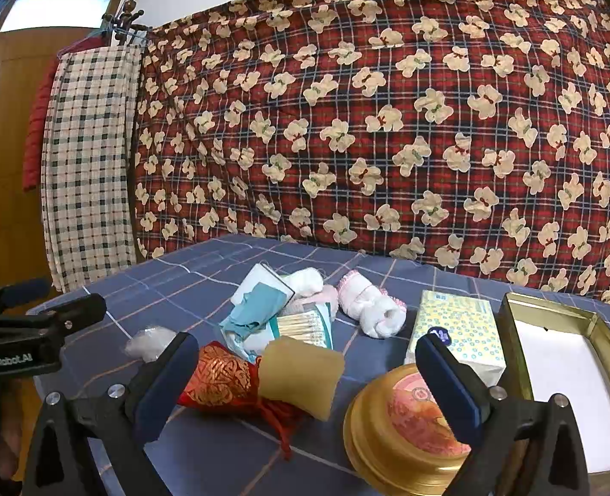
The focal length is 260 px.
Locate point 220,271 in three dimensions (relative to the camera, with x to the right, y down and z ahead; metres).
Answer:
(-0.153, 0.042, 0.458)

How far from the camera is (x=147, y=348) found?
0.728 ft

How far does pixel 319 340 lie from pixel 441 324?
0.390 ft

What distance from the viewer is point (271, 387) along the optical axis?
16.3 cm

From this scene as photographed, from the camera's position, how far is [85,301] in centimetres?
11.8

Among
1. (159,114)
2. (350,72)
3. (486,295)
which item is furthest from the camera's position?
(159,114)

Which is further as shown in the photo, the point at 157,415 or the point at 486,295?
the point at 486,295

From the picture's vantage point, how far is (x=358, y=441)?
4.76 inches

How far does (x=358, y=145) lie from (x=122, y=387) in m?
0.529

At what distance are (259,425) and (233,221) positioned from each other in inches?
24.93

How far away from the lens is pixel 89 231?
742 mm

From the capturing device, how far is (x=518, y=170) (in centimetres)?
37.5

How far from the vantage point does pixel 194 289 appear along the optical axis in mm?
387

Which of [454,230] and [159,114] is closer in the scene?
[454,230]

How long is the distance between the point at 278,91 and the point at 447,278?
549 mm

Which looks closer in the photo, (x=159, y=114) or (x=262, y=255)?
(x=262, y=255)

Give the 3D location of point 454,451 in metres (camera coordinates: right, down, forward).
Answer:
(0.082, 0.109, 0.093)

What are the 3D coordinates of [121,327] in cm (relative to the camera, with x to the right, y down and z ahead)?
(-23.5, 9.9, 26.4)

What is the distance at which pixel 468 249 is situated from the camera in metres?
0.474

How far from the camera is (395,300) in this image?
0.959 ft

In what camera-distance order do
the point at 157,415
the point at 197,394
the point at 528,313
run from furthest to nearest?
the point at 528,313 > the point at 197,394 > the point at 157,415

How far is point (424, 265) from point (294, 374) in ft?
1.424

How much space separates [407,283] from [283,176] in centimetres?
35.8
